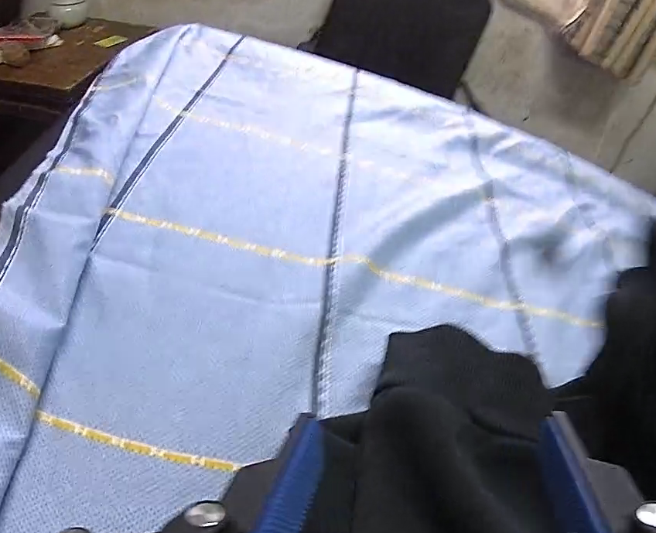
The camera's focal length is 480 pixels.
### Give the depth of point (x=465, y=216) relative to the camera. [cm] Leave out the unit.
43.7

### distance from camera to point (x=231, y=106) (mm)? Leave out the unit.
456

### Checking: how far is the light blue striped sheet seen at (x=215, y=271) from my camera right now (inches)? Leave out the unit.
11.8

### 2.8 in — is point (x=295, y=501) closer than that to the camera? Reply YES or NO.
NO.

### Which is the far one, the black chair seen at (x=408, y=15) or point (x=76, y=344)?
black chair seen at (x=408, y=15)

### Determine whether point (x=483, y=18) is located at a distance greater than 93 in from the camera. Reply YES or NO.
NO.

